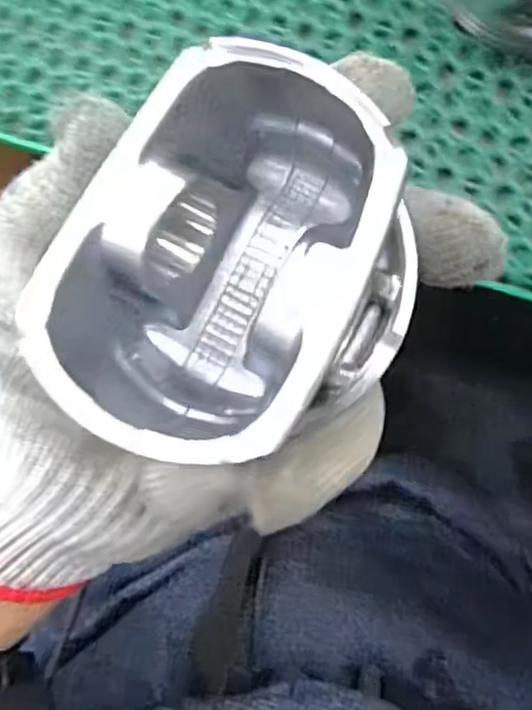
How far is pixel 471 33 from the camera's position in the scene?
0.236 metres

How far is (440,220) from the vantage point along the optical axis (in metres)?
0.136

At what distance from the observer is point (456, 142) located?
0.238m

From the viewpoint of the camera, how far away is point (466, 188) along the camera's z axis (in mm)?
238

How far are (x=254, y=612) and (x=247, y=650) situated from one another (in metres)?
0.016

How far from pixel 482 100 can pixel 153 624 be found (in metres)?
0.285

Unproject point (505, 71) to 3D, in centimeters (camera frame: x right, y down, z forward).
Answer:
(9.4, -11.1, 23.3)

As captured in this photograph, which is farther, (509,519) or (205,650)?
(509,519)

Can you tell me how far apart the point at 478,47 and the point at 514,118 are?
3.3 cm

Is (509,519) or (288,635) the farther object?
(509,519)

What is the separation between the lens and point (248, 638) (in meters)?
0.307

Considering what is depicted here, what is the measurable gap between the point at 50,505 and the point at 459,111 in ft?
0.640

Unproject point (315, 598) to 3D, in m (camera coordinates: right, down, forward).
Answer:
(0.025, 0.111, 0.317)

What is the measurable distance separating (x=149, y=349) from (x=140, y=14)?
0.175 meters

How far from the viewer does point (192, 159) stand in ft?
0.448

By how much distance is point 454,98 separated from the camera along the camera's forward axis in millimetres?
237

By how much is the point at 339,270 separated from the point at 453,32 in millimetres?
177

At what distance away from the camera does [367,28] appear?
242 mm

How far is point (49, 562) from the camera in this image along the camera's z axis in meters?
0.190

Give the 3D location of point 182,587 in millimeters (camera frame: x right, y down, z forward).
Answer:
(-40, 114, 349)
